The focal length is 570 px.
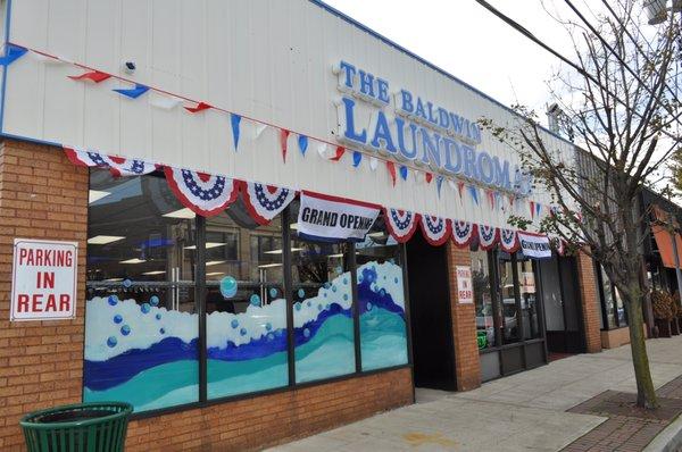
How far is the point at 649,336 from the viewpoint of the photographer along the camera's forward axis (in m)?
18.1

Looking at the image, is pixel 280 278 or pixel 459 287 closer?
pixel 280 278

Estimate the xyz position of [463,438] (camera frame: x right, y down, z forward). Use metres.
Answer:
(1.42, 2.48, 6.59)

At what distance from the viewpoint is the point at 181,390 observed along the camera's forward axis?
5.71 metres

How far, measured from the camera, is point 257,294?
664cm

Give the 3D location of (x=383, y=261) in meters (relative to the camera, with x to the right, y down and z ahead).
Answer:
(0.65, 0.55, 8.69)

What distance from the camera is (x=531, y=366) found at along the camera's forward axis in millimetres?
11945

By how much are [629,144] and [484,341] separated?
14.5 feet

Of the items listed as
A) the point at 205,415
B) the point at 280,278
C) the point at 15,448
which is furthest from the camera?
the point at 280,278

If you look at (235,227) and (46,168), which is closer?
(46,168)

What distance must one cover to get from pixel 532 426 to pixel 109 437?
5432mm

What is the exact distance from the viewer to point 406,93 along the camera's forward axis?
368 inches

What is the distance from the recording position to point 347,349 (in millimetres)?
7711

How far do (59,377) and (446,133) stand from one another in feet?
24.7

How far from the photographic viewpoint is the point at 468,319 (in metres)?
9.96

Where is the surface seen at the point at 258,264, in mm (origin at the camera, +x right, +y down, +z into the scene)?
(-983, 454, 6746)

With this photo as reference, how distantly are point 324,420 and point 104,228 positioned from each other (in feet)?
11.9

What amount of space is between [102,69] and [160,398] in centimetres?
320

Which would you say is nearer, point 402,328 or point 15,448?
point 15,448

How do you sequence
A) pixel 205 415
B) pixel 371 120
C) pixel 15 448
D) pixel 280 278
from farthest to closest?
pixel 371 120, pixel 280 278, pixel 205 415, pixel 15 448

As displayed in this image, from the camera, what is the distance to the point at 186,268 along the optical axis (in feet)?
19.7

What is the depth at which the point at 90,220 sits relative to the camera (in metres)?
5.21

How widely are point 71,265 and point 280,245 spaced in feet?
8.88
